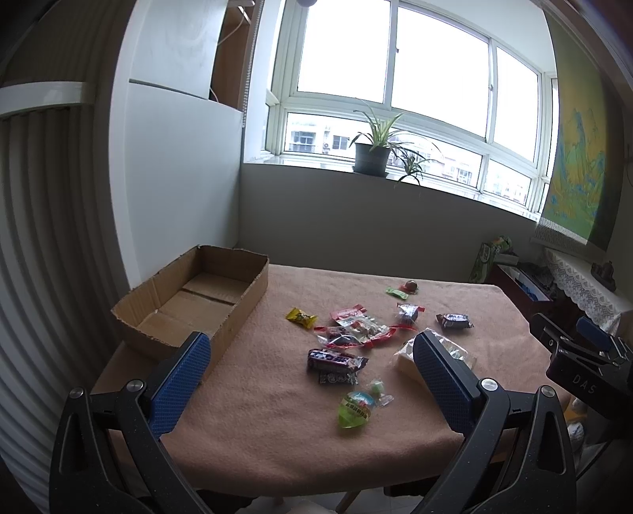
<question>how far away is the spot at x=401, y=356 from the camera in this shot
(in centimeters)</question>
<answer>30.0 centimeters</answer>
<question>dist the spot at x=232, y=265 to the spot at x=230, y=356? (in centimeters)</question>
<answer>20.7 centimeters</answer>
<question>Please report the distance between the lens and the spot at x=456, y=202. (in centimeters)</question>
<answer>86.6 centimeters</answer>
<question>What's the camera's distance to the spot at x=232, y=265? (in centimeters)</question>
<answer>46.2 centimeters</answer>
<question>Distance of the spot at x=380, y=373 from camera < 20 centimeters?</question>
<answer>no</answer>
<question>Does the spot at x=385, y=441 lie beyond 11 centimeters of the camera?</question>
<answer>yes</answer>
